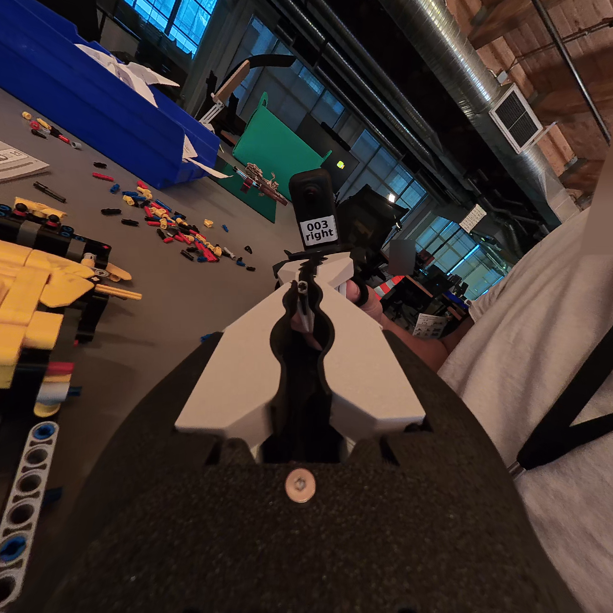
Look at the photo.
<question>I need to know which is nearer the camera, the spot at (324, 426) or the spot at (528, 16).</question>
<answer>spot at (324, 426)</answer>
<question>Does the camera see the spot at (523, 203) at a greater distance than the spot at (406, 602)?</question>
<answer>Yes.</answer>
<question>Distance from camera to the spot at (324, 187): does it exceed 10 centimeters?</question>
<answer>Yes.</answer>
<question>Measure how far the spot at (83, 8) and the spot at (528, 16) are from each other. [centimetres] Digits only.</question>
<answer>351.1</answer>
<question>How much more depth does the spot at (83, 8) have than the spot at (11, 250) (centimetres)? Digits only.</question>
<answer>89.5</answer>
